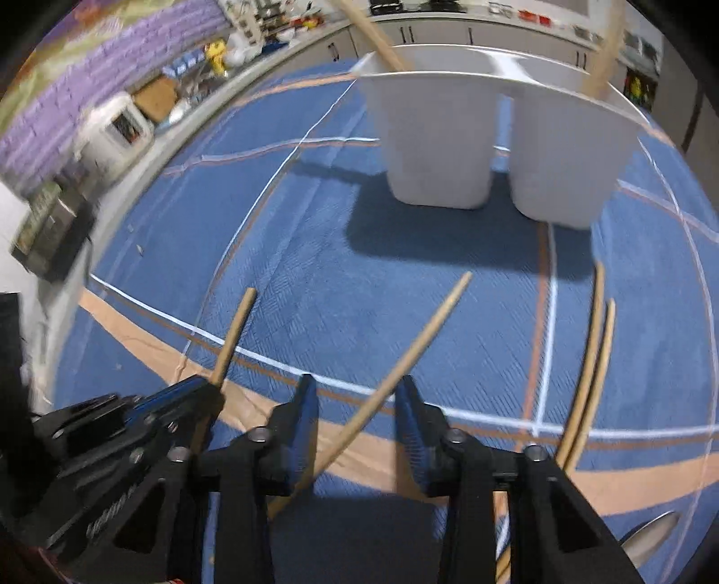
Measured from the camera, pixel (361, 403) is 126 millimeters away.
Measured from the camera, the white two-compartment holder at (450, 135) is 105 millimeters away.
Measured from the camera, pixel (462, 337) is 126 millimeters away.
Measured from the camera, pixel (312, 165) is 210 millimeters away.
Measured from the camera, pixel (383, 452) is 114 millimeters away.
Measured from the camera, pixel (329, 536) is 101 millimeters away.
